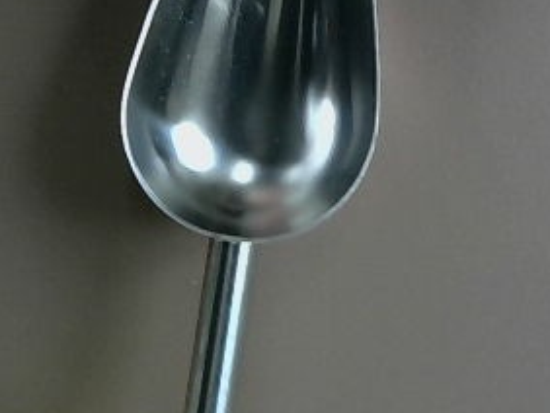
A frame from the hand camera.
[request] What is the depth value of the spot at (502, 345) (inches)?
[reply] Somewhere near 15.6 inches.
[request] depth of the spot at (287, 201)
Report lengths in inches.
[reply] I'd say 14.2 inches.
[request] Is the spot at (94, 55) more distant from the camera than 19 inches? Return a boolean.
[reply] False
[request] What depth would a depth sensor at the camera report for the spot at (418, 24) (inches)?
[reply] Depth: 14.7 inches.
